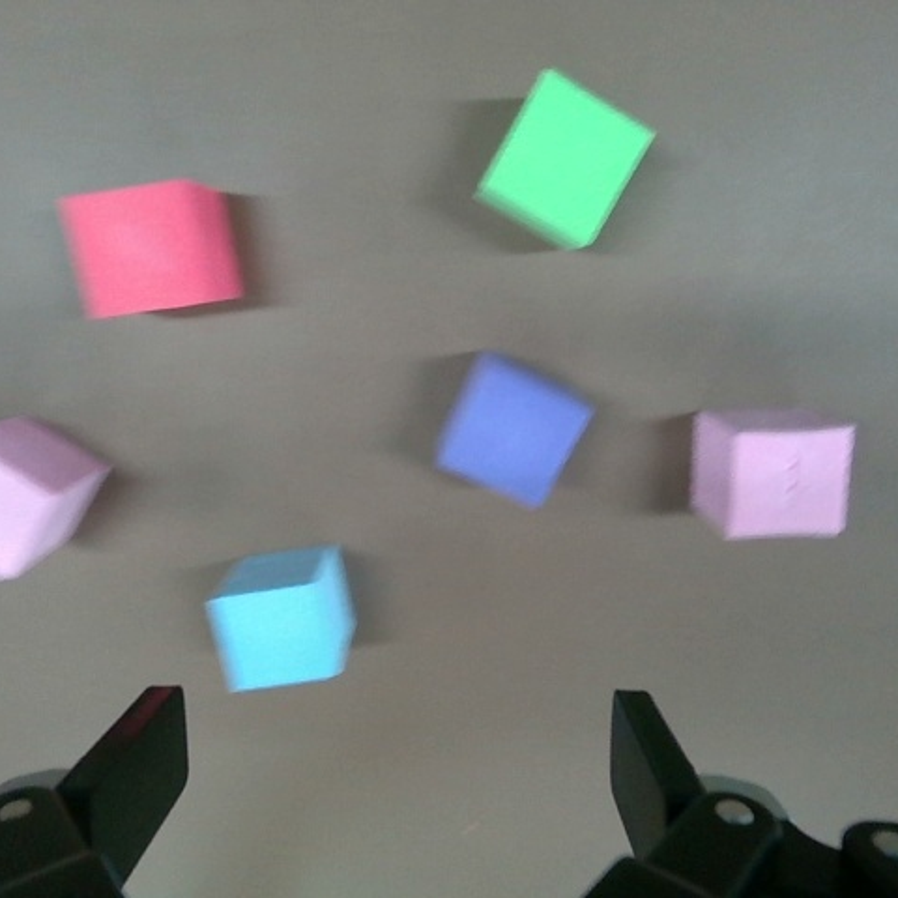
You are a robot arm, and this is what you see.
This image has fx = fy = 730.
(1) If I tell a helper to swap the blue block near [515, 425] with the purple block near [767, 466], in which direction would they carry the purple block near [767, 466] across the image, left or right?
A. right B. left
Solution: B.
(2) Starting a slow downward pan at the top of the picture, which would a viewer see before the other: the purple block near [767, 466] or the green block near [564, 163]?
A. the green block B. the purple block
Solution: A.
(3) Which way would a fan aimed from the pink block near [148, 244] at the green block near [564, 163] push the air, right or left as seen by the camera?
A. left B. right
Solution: B.
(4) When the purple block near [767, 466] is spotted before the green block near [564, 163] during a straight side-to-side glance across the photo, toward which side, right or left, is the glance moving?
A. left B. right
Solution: A.
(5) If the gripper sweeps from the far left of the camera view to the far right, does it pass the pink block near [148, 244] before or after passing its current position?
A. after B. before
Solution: B.
